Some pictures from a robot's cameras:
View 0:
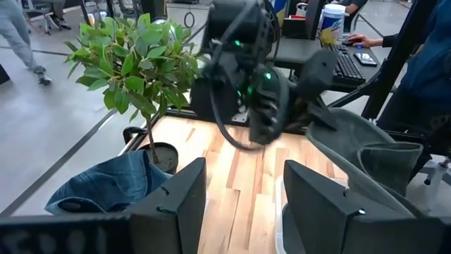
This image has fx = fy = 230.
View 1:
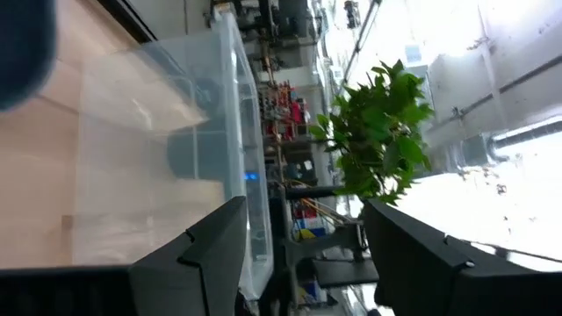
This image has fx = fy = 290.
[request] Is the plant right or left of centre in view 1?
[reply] right
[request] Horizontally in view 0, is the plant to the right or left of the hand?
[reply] left
